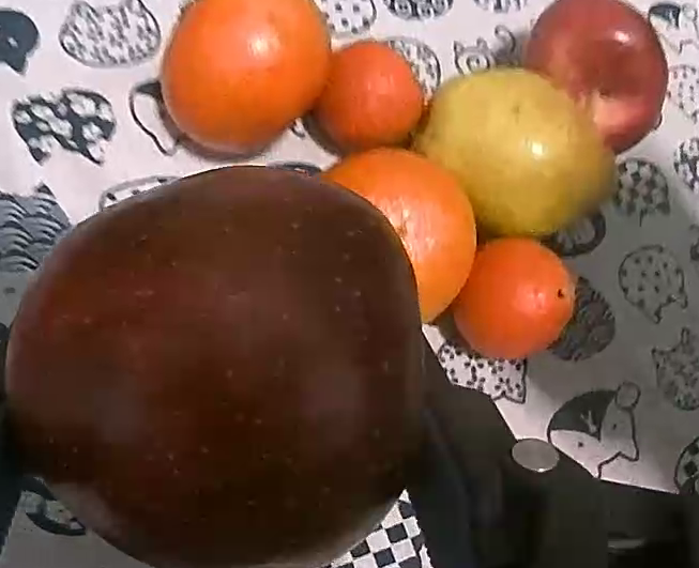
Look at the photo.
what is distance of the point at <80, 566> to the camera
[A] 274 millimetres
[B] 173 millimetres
[B] 173 millimetres
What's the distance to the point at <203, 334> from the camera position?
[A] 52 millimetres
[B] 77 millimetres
[B] 77 millimetres
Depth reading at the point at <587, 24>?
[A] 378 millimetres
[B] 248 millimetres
[B] 248 millimetres
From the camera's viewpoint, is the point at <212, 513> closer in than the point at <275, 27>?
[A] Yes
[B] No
[A] Yes
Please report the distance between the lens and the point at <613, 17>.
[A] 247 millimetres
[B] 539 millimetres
[A] 247 millimetres
